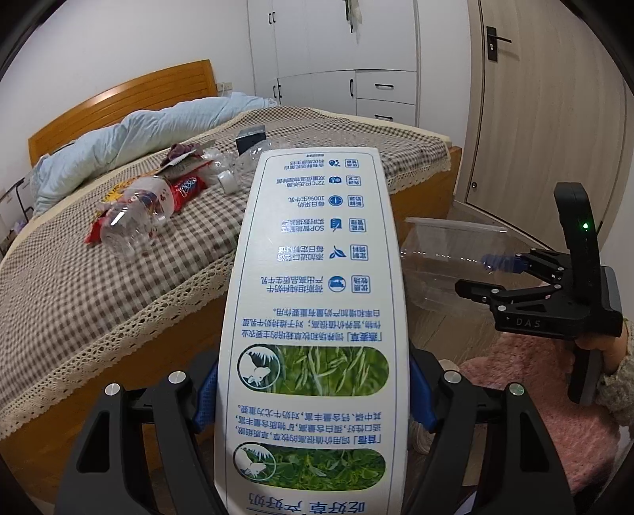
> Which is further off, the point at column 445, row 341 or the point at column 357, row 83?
The point at column 357, row 83
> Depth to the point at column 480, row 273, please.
18.8 centimeters
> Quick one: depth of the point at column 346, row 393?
7.8 centimeters
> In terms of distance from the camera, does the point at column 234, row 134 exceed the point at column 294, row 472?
Yes
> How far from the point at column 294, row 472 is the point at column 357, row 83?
169.0 centimeters
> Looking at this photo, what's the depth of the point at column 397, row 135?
57.5 centimeters
